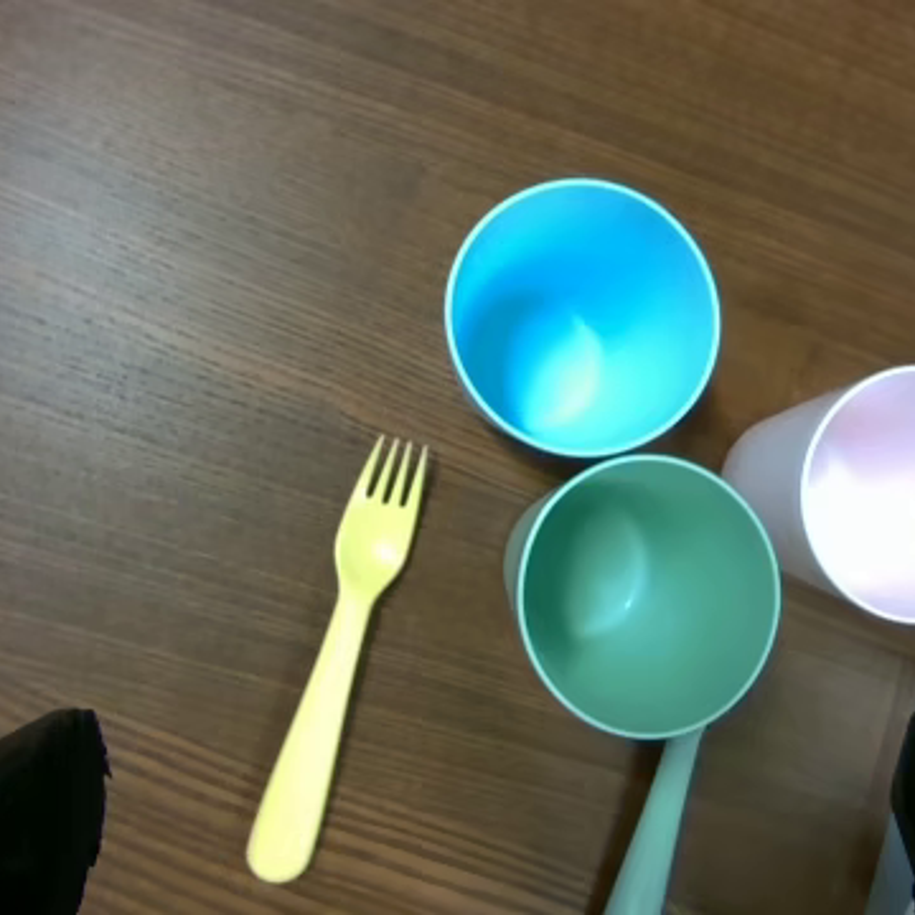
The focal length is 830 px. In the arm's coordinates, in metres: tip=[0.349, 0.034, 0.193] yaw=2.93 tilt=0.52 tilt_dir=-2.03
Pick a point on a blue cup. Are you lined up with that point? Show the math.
Blue cup: at (580, 283)
Spot straight below the gripper: (420, 576)
Offset right in the image ≈ 0.052 m
Offset up in the image ≈ 0.103 m
Image right, in the arm's axes = (cos(yaw), sin(yaw)) = (cos(2.93), sin(2.93)) = (-0.978, 0.210)
Image up, in the arm's axes = (-sin(yaw), cos(yaw)) = (-0.210, -0.978)
Move = offset right × image right + offset up × image up = 0.052 × (-0.978, 0.210) + 0.103 × (-0.210, -0.978) = (-0.072, -0.090) m
Goal = tip + move = (0.349, 0.034) + (-0.072, -0.090) = (0.277, -0.056) m
Distance to move = √((-0.072)² + (-0.090)²) = 0.115 m
Lined up (within 0.02 m)? 0.115 ≥ 0.02, so no
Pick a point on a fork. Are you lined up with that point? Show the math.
Fork: at (382, 512)
Spot straight below the gripper: (420, 576)
Offset right in the image ≈ -0.014 m
Offset up in the image ≈ 0.023 m
Image right, in the arm's axes = (cos(yaw), sin(yaw)) = (cos(2.93), sin(2.93)) = (-0.978, 0.210)
Image up, in the arm's axes = (-sin(yaw), cos(yaw)) = (-0.210, -0.978)
Move = offset right × image right + offset up × image up = -0.014 × (-0.978, 0.210) + 0.023 × (-0.210, -0.978) = (0.009, -0.025) m
Goal = tip + move = (0.349, 0.034) + (0.009, -0.025) = (0.358, 0.009) m
Distance to move = √(0.009² + (-0.025)²) = 0.027 m
Lined up (within 0.02 m)? 0.027 ≥ 0.02, so no
